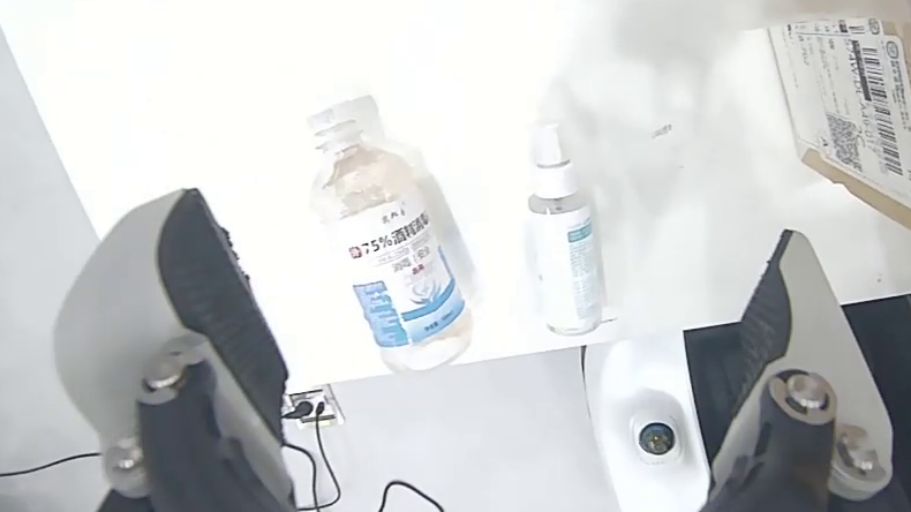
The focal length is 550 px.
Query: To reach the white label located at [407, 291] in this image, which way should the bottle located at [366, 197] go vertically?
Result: down
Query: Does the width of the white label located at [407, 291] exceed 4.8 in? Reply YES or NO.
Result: NO
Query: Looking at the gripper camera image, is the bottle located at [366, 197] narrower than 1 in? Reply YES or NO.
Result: NO
